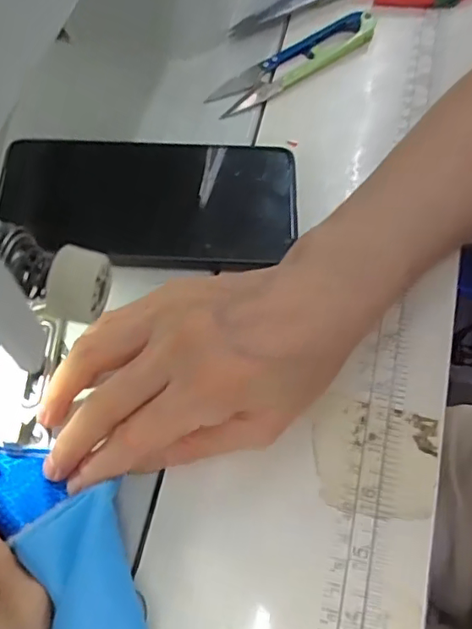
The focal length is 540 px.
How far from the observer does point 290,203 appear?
1.036 ft

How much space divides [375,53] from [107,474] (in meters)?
0.313

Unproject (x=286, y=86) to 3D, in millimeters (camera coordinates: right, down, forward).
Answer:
(30, -140, 351)

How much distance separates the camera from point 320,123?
0.348 metres

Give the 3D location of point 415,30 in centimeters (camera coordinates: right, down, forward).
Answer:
(11.8, -18.7, 38.8)

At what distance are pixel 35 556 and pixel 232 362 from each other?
10.9cm

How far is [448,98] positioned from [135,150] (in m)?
0.175

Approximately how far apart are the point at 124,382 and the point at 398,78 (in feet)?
0.887

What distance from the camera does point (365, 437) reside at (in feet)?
0.853

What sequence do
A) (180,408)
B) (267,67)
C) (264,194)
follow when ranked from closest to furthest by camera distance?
(180,408)
(264,194)
(267,67)

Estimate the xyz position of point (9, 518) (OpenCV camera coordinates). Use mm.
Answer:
(-97, 88, 221)

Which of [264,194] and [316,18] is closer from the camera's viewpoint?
[264,194]

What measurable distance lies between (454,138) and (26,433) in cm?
26.0

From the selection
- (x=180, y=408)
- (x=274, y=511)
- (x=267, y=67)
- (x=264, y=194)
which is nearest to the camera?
(x=180, y=408)

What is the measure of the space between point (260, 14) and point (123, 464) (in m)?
0.317

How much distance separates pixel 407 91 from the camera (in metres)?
0.360

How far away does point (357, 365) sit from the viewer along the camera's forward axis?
0.275 metres

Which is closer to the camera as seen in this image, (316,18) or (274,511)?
(274,511)

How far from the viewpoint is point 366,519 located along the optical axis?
24.4cm

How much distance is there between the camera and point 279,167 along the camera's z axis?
318mm

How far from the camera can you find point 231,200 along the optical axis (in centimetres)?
31.8

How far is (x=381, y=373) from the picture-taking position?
0.901 ft

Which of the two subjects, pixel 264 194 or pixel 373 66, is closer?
pixel 264 194
